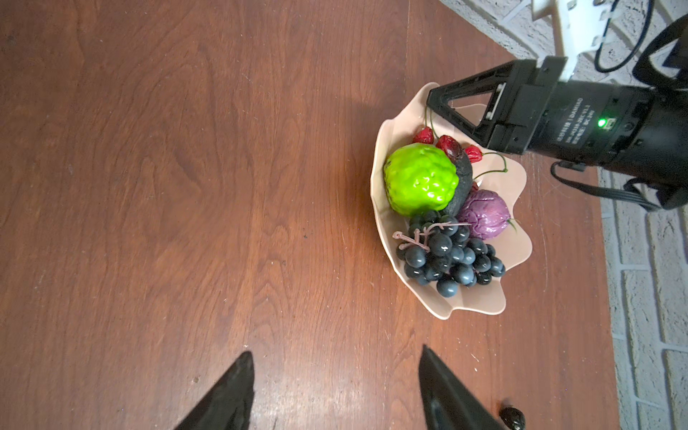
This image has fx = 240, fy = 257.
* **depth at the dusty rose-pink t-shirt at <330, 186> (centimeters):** not in the image
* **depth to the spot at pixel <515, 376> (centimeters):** 38
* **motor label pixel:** <575, 121>
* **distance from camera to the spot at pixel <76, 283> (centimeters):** 18
